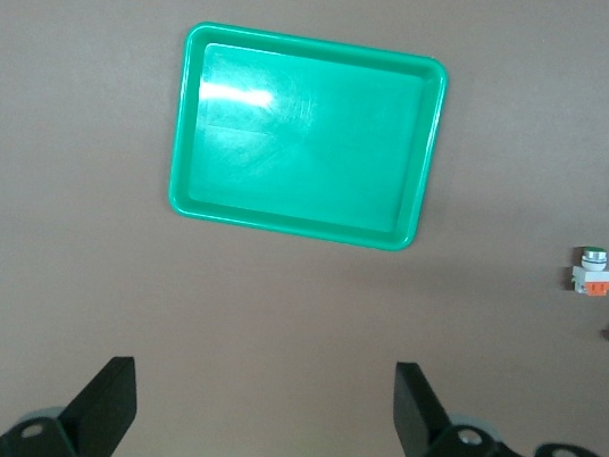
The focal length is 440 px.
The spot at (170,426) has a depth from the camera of 27.1 inches.
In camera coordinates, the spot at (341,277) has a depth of 25.0 inches.
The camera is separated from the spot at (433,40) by 22.4 inches.
